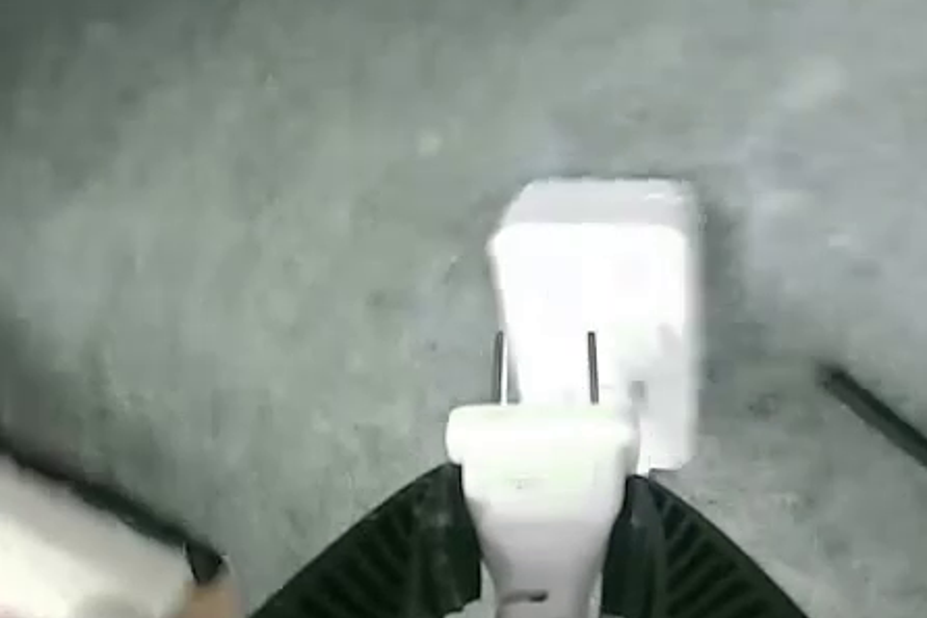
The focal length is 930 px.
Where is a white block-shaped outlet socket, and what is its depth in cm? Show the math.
Pixel: (597, 256)
Opposite edges: (501, 325), (701, 325)
Size in pixels = 701 − 501 = 200 px
Real size ≈ 3.3 cm
Depth = focal length × real size ÷ size in pixels = 930 × 3.3 ÷ 200 = 15.3 cm
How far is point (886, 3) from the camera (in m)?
0.135
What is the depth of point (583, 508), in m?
0.114
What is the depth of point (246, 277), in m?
0.183
